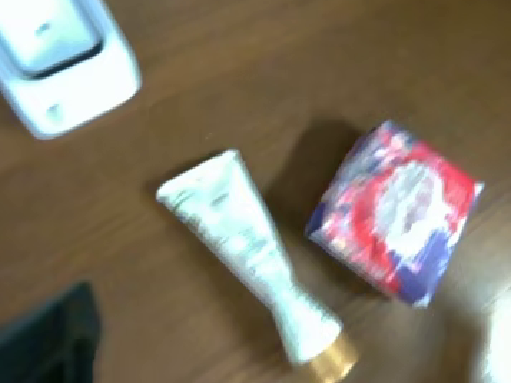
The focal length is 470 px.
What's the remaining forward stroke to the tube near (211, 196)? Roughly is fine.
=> Along the tool axis, the tube near (211, 196) sits beyond the tool tip by 269 millimetres.
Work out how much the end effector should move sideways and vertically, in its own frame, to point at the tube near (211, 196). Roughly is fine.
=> To center the tube near (211, 196) on the tool axis, the gripper moves 94 millimetres to the left and 150 millimetres down.
